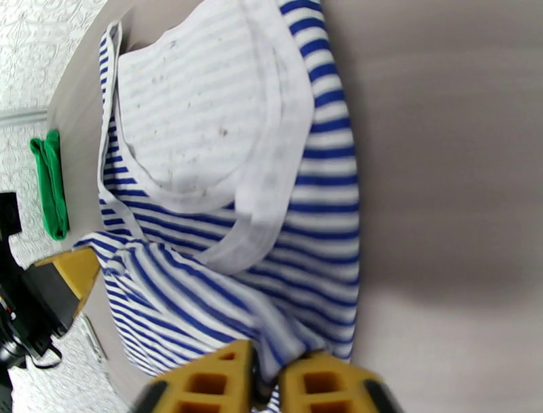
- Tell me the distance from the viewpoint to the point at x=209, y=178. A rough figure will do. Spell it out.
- Fourteen centimetres
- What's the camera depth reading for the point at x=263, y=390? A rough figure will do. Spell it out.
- Seven centimetres
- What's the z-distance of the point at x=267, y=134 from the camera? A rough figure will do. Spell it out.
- Eleven centimetres
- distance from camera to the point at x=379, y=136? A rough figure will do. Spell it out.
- Nine centimetres
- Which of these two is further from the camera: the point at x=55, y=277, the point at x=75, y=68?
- The point at x=75, y=68
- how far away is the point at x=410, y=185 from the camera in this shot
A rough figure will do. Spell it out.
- Nine centimetres
